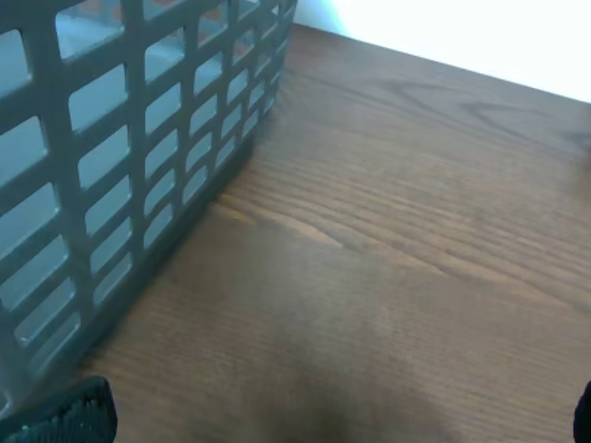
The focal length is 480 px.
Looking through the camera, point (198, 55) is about 8 inches away.
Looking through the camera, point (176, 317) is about 10 inches away.
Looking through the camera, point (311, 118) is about 17 inches away.
